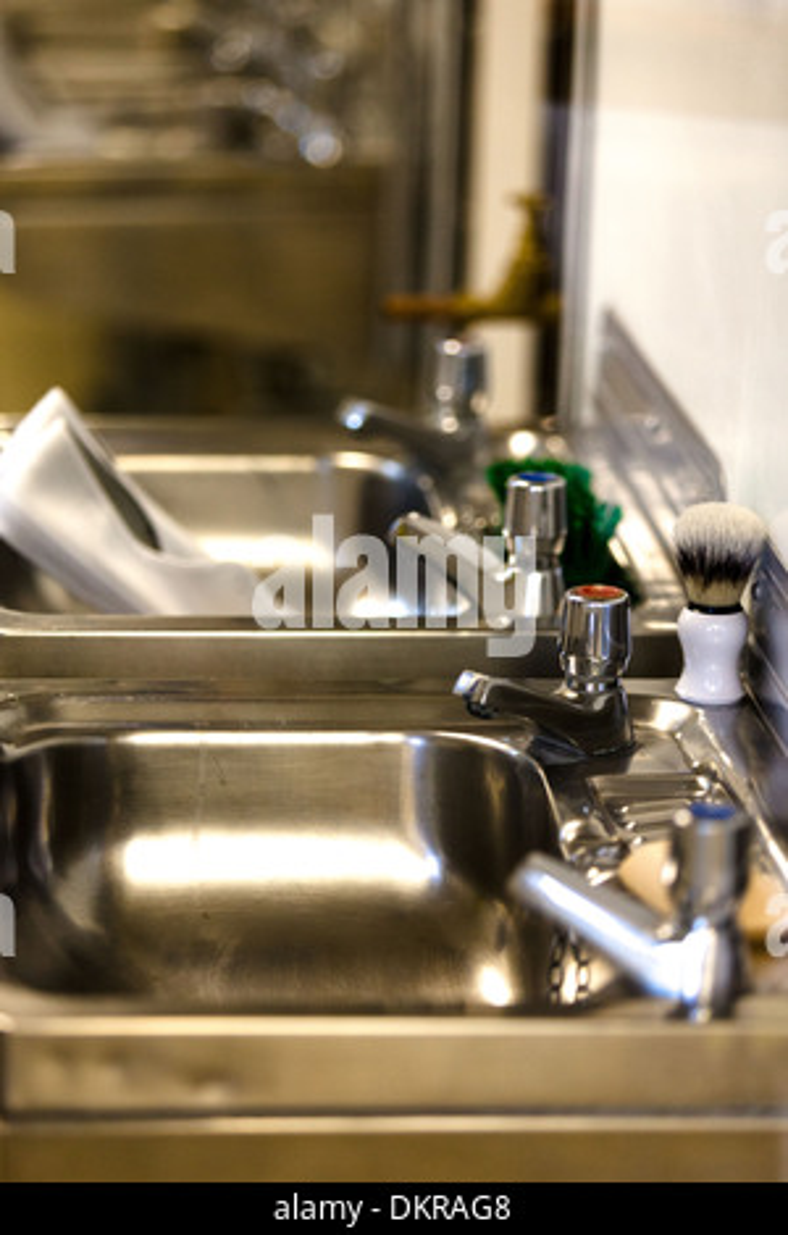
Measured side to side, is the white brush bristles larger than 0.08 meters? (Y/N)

N.

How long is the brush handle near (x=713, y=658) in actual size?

0.05 meters.

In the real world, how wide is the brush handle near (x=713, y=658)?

0.03 meters.

